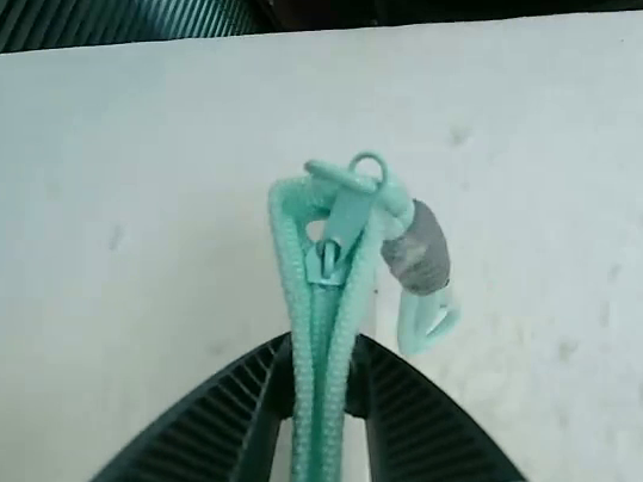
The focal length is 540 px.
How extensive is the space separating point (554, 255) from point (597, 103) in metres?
0.117

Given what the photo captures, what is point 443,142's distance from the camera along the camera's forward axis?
391mm

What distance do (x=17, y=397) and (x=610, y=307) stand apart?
1.378 feet

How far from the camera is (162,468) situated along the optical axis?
89 millimetres

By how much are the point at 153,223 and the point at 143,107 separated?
11.6cm

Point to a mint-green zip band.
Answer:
(322,319)

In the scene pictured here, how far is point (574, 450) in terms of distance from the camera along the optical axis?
0.966 feet

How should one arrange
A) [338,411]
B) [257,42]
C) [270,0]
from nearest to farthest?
1. [338,411]
2. [257,42]
3. [270,0]

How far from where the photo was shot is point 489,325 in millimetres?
333

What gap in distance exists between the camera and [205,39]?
495 mm

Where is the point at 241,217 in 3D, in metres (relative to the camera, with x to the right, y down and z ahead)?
(-0.061, -0.018, 0.414)

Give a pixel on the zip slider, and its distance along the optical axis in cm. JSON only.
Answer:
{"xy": [331, 261], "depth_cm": 13.9}

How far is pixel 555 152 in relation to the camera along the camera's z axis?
0.365 meters

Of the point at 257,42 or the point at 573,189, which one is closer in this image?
the point at 573,189

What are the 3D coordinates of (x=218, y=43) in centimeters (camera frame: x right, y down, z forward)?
(-9.0, -17.4, 48.6)

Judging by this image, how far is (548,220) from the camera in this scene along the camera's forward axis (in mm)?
348

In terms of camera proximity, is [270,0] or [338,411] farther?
[270,0]

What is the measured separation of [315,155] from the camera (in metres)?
0.416

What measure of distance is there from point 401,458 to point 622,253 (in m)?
0.293

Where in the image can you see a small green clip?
(428, 320)
